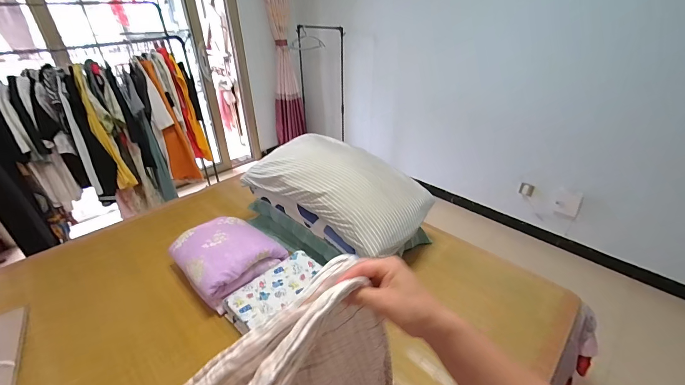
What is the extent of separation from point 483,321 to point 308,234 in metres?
0.698

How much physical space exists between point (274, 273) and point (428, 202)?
0.651 meters

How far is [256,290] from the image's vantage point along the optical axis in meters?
1.057

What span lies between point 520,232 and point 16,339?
270.6 cm

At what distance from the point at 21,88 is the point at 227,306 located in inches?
56.62

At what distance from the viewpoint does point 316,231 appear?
1203mm

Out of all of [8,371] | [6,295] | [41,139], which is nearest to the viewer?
[8,371]

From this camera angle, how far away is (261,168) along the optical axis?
4.177 feet

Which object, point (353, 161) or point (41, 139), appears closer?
point (353, 161)

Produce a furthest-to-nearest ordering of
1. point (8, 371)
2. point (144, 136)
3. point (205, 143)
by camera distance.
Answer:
point (205, 143) → point (144, 136) → point (8, 371)

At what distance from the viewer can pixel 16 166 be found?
1432 millimetres

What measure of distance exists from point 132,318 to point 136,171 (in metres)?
1.106

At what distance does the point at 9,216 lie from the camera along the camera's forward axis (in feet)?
4.932

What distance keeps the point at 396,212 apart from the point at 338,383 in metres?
0.736

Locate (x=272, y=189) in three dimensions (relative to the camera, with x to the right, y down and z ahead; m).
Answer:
(-0.280, -0.013, 1.236)

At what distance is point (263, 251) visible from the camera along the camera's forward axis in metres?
1.124

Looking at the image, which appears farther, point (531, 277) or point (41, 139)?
point (41, 139)

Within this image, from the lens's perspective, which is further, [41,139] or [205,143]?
[205,143]

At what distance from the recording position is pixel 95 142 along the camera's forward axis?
1612 mm

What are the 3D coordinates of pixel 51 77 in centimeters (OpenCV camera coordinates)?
(-143.0, -56.6, 151.2)

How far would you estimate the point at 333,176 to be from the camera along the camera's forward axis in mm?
1150

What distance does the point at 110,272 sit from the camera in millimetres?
1256

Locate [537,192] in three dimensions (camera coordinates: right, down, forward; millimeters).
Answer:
(1391, -1, 2198)
